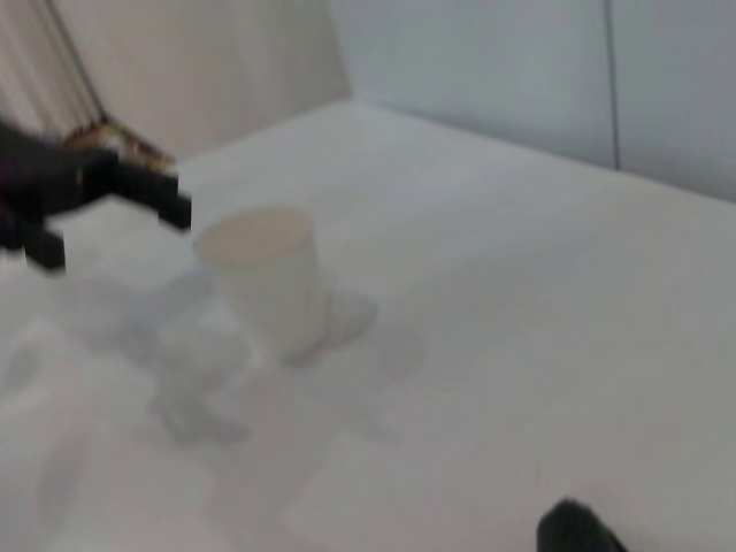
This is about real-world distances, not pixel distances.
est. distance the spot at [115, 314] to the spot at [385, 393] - 9 in
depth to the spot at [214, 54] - 58 in
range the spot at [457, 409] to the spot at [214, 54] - 51 in
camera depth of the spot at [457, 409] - 14 in
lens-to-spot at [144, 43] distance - 72 in
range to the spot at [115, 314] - 20 in
